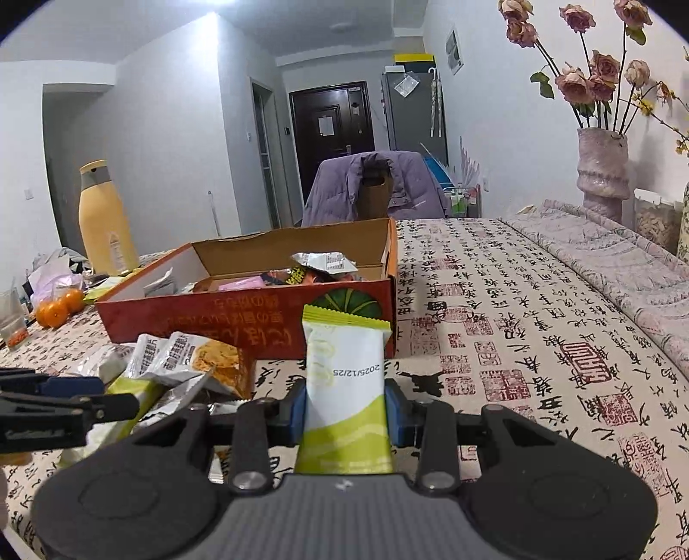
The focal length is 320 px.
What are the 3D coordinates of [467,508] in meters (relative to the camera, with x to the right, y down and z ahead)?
(0.022, 0.036, 0.047)

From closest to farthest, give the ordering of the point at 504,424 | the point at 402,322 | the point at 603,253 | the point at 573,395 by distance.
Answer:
the point at 504,424
the point at 573,395
the point at 402,322
the point at 603,253

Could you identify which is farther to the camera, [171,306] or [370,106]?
[370,106]

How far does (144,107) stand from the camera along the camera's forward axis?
7.296 ft

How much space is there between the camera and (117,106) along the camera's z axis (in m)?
2.201

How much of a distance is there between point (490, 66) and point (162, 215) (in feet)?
9.959

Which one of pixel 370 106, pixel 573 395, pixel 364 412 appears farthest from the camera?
pixel 370 106

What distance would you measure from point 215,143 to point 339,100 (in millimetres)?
2420

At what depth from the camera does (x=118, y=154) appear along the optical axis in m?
2.449

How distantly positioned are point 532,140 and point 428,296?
1.129 meters

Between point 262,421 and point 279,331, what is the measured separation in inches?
6.91

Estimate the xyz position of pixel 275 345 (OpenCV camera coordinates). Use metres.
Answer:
(-0.058, 0.029, 0.263)

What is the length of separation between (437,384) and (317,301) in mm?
106

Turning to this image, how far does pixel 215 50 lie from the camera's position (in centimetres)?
198.9

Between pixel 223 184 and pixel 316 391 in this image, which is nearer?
pixel 316 391

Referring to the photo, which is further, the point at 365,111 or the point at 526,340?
the point at 365,111

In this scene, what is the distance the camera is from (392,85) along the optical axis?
2.440 meters

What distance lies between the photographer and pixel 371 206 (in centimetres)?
124.0

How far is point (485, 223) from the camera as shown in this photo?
0.656 m

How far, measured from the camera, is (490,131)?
144.1 centimetres

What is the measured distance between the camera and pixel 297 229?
17.29 inches

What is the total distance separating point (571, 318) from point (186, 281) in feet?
1.642

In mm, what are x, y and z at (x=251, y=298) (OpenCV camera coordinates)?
(-73, -10, 242)
